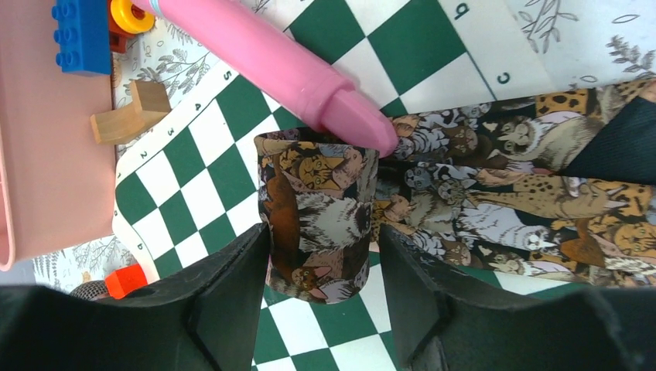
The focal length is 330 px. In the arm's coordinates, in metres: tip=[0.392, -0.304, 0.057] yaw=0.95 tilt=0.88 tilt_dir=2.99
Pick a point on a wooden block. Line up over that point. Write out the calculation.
Wooden block: at (121, 124)
Where the gripper would land: (324, 230)
Error right in the picture ~ -0.216 m
Error up in the picture ~ 0.057 m
Picture right, in the arm's axes = (cos(yaw), sin(yaw)) = (cos(0.95), sin(0.95)) = (0.582, 0.813)
Picture up, in the arm's axes = (-sin(yaw), cos(yaw)) = (-0.813, 0.582)
Move = error right * picture right + error up * picture up = -0.216 * (0.582, 0.813) + 0.057 * (-0.813, 0.582) = (-0.172, -0.142) m
Goal = tip + move = (0.392, -0.304) + (-0.172, -0.142) = (0.220, -0.446) m
Distance to move = sqrt((-0.172)**2 + (-0.142)**2) = 0.223 m
Lined up to begin with (within 0.02 m)? 0.223 >= 0.02, so no
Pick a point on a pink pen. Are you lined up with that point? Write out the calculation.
Pink pen: at (302, 81)
Where the gripper would land: (324, 230)
Error right in the picture ~ -0.019 m
Error up in the picture ~ 0.068 m
Picture right, in the arm's axes = (cos(yaw), sin(yaw)) = (cos(0.95), sin(0.95)) = (0.582, 0.813)
Picture up, in the arm's axes = (-sin(yaw), cos(yaw)) = (-0.813, 0.582)
Move = error right * picture right + error up * picture up = -0.019 * (0.582, 0.813) + 0.068 * (-0.813, 0.582) = (-0.066, 0.024) m
Goal = tip + move = (0.392, -0.304) + (-0.066, 0.024) = (0.326, -0.280) m
Distance to move = sqrt((-0.066)**2 + 0.024**2) = 0.070 m
Lined up (within 0.02 m)? 0.070 >= 0.02, so no
